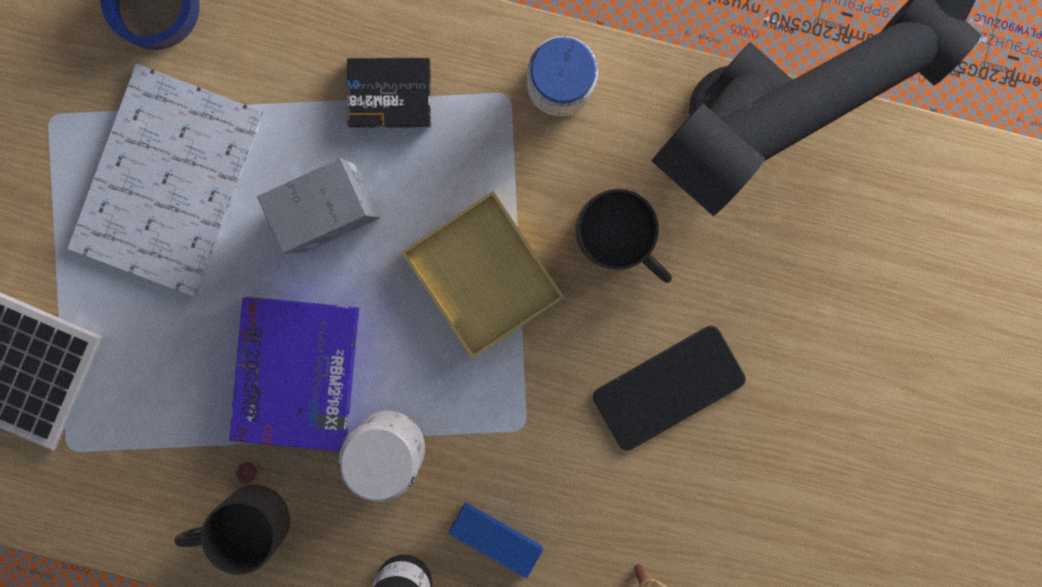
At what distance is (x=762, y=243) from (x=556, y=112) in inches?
10.38

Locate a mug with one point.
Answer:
[619, 232]

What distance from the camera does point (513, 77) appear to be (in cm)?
178.4

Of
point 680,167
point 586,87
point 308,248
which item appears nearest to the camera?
point 680,167

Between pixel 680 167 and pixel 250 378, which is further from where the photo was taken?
pixel 250 378

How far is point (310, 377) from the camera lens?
175.8cm

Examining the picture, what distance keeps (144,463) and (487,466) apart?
0.36 meters

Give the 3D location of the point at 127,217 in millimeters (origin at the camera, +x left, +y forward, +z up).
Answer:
(413, 1778, 80)

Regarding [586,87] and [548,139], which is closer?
[586,87]

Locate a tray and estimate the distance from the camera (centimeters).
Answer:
(482, 274), 178.8 centimeters

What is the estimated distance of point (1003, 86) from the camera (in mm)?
2420

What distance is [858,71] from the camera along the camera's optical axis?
58.62 inches

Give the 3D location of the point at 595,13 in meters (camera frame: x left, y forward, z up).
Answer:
(-0.106, 2.417, 0.400)

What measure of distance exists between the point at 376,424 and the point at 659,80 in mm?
469

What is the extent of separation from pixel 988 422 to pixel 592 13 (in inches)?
35.81

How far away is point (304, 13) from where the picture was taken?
178.2 centimetres

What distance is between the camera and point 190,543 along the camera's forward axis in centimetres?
170.6

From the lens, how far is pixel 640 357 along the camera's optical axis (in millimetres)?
1794

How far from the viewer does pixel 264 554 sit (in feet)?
5.80
